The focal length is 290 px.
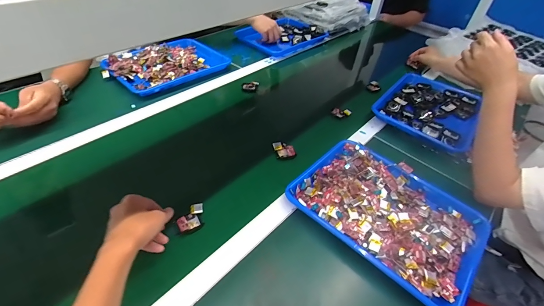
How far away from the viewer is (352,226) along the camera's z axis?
51.0 cm

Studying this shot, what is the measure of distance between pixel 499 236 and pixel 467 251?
1.022 ft

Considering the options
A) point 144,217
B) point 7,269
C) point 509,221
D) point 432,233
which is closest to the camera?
point 144,217

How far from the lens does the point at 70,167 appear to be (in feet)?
3.273

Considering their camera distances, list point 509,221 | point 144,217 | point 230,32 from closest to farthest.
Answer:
point 144,217 < point 509,221 < point 230,32

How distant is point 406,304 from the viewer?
0.452 metres

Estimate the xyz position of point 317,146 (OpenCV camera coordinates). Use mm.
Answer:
(142, -20, 917)

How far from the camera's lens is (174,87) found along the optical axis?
829 mm

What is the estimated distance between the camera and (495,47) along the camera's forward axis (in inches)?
21.46

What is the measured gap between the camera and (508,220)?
2.339ft

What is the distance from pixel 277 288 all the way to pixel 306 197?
0.595 ft

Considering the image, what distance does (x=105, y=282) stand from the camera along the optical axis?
30.1 centimetres

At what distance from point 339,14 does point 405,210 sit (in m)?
0.979

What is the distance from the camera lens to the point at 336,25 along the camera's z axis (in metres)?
1.203

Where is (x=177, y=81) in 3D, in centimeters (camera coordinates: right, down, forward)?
(-27.4, -20.7, 84.5)

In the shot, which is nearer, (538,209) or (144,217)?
(144,217)

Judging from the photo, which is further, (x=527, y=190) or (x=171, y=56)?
(x=171, y=56)

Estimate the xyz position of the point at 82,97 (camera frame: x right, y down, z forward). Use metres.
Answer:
(-0.497, -0.144, 0.768)

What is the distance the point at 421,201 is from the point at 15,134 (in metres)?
0.913

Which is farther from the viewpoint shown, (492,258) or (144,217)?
(492,258)

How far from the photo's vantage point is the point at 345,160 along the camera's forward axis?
2.124 ft

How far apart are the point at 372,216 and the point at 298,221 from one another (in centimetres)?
13.9

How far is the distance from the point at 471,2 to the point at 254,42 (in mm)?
981
